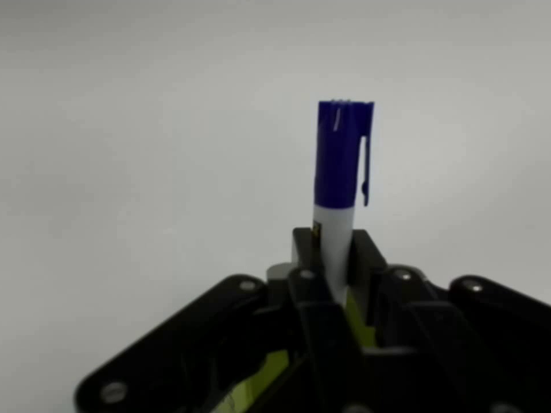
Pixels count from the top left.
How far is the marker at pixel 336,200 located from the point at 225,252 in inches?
Estimated: 5.3 in.
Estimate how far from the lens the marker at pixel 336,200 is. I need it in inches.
Close to 6.1 in.
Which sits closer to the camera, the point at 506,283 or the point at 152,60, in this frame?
Closer: the point at 152,60
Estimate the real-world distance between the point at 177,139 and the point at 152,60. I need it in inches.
Somewhere around 2.5 in.
